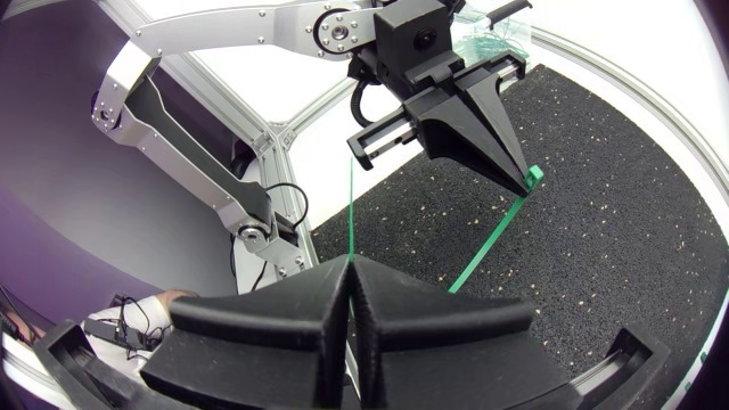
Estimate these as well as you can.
Input: Say whether pixel (525, 240) sits closer to the lens than pixel (231, 288) does.
A: Yes B: No
Output: A
Input: Estimate the real-world distance between pixel (525, 240) and pixel (554, 197).
A: 14.1 centimeters B: 26.2 centimeters C: 48.7 centimeters D: 7.6 centimeters
Output: D
Input: Who is nearer to the camera, pixel (434, 81) or pixel (240, 145)?
A: pixel (434, 81) B: pixel (240, 145)
Output: A
Input: How far does pixel (205, 311) lie from the point of view of this shot?
A: 2.0 centimeters B: 3.8 centimeters
Output: B
Input: Depth check: is pixel (554, 197) in front of pixel (204, 103) from the camera's point of view?
A: Yes B: No
Output: A
